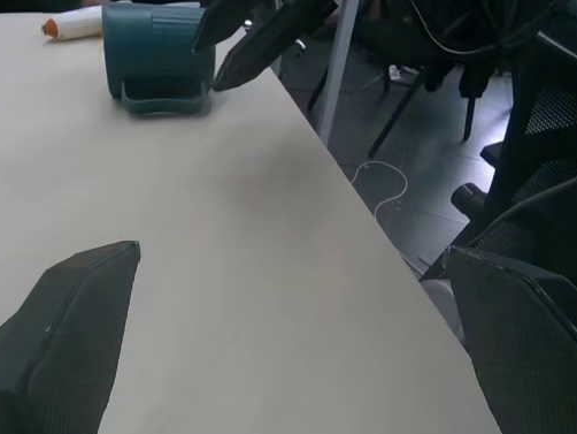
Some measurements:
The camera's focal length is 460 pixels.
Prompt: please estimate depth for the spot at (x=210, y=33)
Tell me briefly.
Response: 34.4 cm or so.

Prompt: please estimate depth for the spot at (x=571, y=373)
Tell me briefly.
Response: 6.5 cm or so.

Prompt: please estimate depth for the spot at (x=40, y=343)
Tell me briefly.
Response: 5.9 cm or so.

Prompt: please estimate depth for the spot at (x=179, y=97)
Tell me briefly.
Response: 43.2 cm or so.

